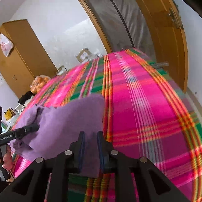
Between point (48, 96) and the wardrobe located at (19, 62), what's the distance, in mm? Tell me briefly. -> Estimated: 1145 mm.
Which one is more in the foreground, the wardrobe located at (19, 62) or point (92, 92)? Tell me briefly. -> Point (92, 92) is in front.
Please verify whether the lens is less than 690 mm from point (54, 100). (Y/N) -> Y
